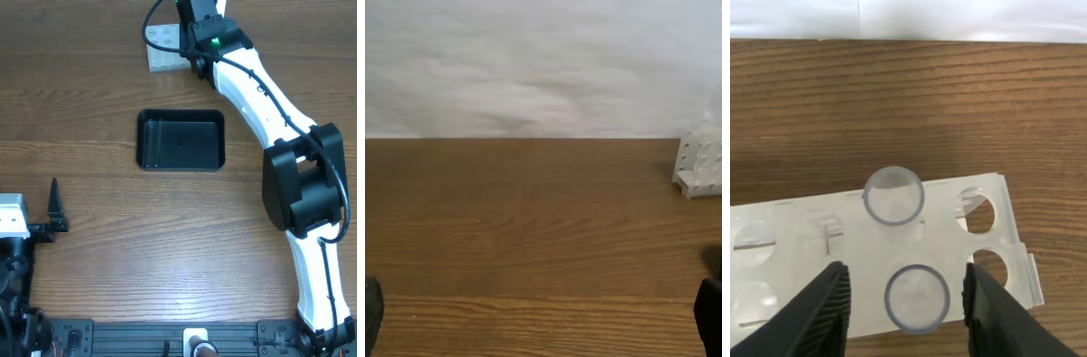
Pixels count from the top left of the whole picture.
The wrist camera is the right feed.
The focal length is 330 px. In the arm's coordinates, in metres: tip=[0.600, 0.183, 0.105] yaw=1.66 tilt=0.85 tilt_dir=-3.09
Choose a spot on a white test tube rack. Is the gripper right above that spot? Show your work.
White test tube rack: at (787, 268)
Where the gripper would land: (902, 285)
Gap right in the picture ≈ -0.044 m
Gap up in the picture ≈ 0.005 m
Picture right, in the arm's axes = (cos(yaw), sin(yaw)) = (cos(1.66), sin(1.66)) = (-0.089, 0.996)
Picture up, in the arm's axes = (-sin(yaw), cos(yaw)) = (-0.996, -0.089)
Move = gap right × picture right + gap up × picture up = -0.044 × (-0.089, 0.996) + 0.005 × (-0.996, -0.089) = (-0.001, -0.044) m
Target = tip + move = (0.600, 0.183) + (-0.001, -0.044) = (0.599, 0.139) m
Length of the move = √((-0.001)² + (-0.044)²) = 0.044 m
Lined up (within 0.02 m)? 0.044 ≥ 0.02, so no
